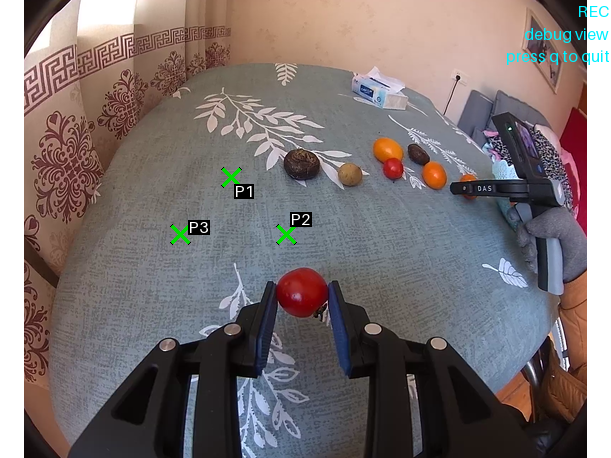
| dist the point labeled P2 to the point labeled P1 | 0.095 m |
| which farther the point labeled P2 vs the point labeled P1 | the point labeled P1 |
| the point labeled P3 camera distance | 0.166 m |
